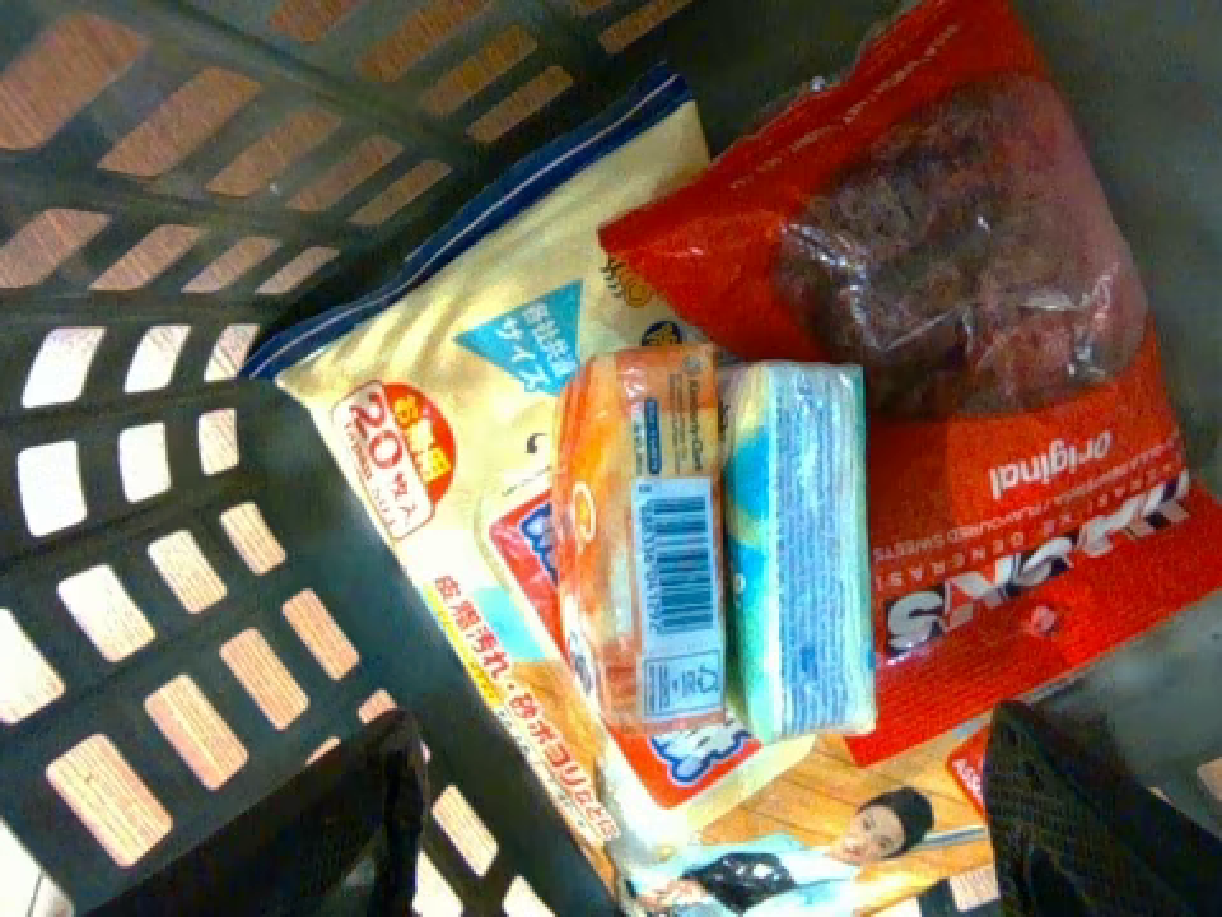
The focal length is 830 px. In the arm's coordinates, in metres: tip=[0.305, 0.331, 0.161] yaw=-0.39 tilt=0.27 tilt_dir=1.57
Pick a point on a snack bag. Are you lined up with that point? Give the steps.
Snack bag: pixel (892, 240)
Going straight down, the gripper lands at: (764, 476)
Error right in the picture ≈ 0.028 m
Error up in the picture ≈ 0.062 m
Picture right, in the arm's axes = (cos(yaw), sin(yaw)) = (cos(-0.39), sin(-0.39)) = (0.925, -0.380)
Picture up, in the arm's axes = (-sin(yaw), cos(yaw)) = (0.380, 0.925)
Move = error right * picture right + error up * picture up = 0.028 * (0.925, -0.380) + 0.062 * (0.380, 0.925) = (0.049, 0.047) m
Goal = tip + move = (0.305, 0.331) + (0.049, 0.047) = (0.354, 0.378) m
Distance to move = sqrt(0.049^2 + 0.047^2) = 0.068 m
Lined up (within 0.02 m)? 0.068 >= 0.02, so no
